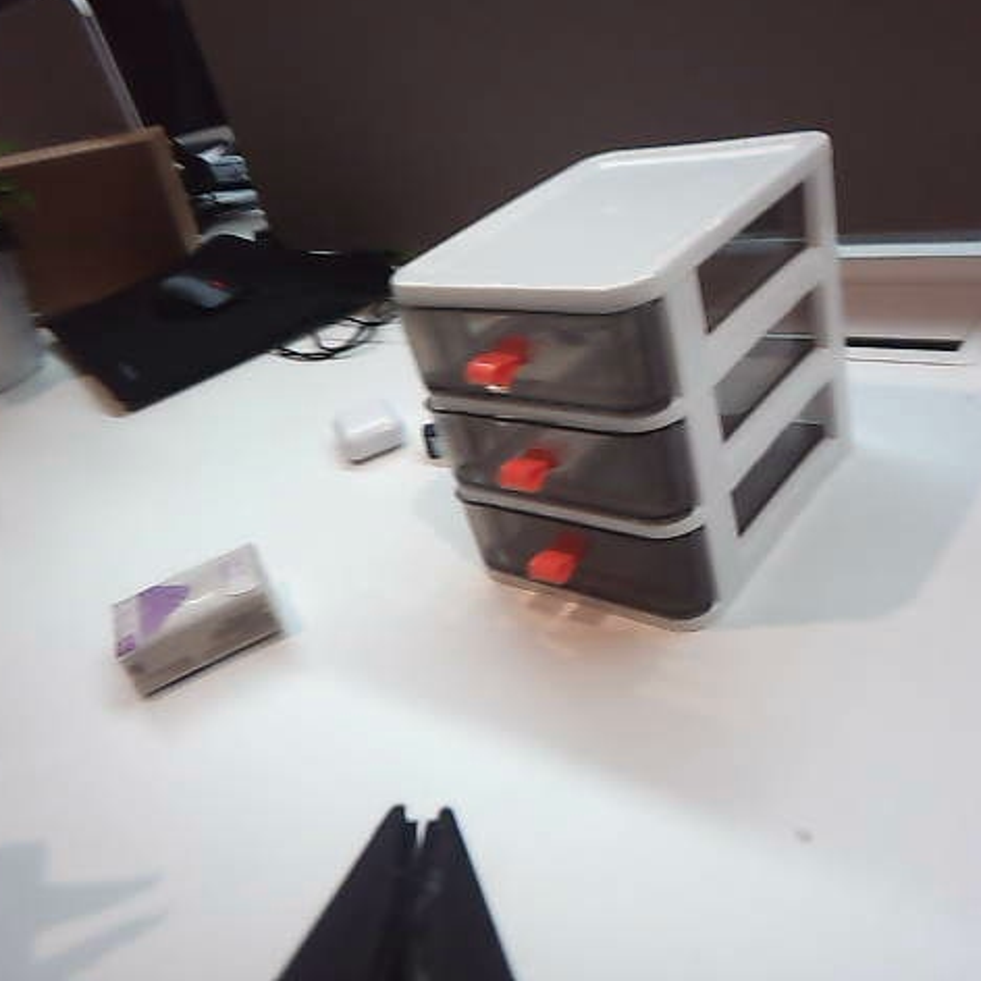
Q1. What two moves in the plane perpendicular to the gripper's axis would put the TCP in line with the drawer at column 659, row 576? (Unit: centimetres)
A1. right: 6.5 cm and down: 16.0 cm

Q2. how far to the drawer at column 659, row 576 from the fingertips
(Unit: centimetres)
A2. 30.8 cm

